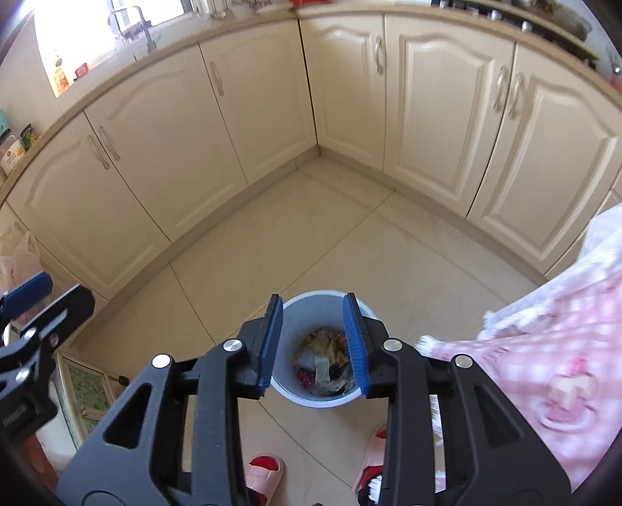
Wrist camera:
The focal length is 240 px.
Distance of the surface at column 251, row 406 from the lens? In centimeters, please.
The camera is separated from the surface at column 251, row 406 by 57.0 cm.
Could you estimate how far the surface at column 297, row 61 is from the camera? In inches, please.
The camera is separated from the surface at column 297, row 61 by 32.1 in.
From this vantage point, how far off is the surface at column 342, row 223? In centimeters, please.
The surface at column 342, row 223 is at a depth of 94.9 cm.
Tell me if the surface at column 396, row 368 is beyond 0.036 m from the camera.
Yes.
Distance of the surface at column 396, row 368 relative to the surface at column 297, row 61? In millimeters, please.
The segment joining the surface at column 297, row 61 and the surface at column 396, row 368 has a length of 1100 mm.
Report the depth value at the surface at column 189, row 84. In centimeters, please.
From the lens, the surface at column 189, row 84 is about 59.6 cm away.
